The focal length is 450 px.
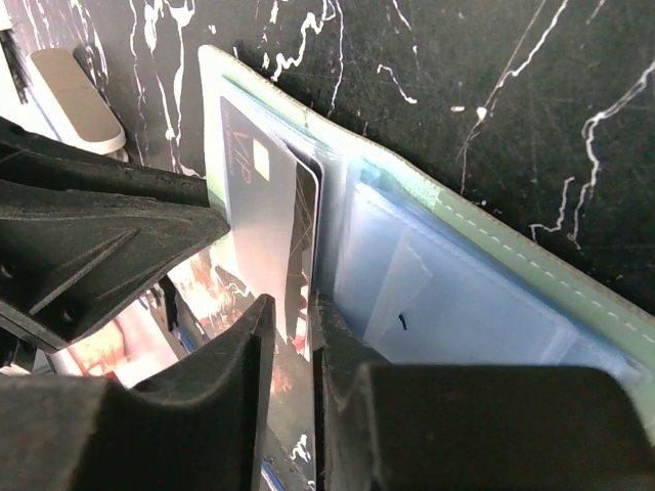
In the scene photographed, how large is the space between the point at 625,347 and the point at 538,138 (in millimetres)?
39

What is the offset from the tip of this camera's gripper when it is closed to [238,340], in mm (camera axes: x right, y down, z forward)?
(-7, 2, -51)

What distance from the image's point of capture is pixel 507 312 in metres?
0.090

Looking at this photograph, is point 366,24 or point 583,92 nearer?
point 583,92

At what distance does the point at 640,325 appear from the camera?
0.245 feet

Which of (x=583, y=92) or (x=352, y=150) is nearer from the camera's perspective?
(x=583, y=92)

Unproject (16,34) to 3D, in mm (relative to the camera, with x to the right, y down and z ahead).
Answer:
(-320, -218, 445)

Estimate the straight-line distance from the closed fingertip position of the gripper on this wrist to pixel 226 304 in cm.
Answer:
10.9

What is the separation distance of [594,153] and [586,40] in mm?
18

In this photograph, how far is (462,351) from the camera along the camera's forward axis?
0.103m

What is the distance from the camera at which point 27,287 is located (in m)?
0.159

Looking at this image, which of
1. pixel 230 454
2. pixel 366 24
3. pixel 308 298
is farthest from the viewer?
pixel 308 298

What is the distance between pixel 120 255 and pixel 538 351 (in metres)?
0.151

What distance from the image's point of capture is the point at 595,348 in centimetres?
7.8

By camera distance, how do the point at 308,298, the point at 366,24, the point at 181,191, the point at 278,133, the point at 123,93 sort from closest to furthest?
the point at 366,24
the point at 278,133
the point at 308,298
the point at 181,191
the point at 123,93

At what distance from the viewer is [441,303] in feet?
0.340

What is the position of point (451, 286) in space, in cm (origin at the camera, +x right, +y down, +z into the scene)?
(2.8, 0.9, 10.0)

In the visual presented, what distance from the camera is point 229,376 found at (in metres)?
0.075

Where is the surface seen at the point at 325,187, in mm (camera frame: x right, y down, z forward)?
(-1, -16, 123)

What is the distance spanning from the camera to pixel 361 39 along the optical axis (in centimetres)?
10.4

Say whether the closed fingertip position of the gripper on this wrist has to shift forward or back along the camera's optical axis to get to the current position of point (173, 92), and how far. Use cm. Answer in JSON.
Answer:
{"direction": "forward", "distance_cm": 4.9}

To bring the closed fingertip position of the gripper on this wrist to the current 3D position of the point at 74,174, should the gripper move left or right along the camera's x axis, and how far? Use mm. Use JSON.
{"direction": "left", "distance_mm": 86}

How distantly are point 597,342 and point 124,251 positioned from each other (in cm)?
15.9

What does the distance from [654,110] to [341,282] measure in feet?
0.280

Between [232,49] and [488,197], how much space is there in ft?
0.329

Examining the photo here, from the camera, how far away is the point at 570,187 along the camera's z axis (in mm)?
80

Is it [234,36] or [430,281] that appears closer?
[430,281]
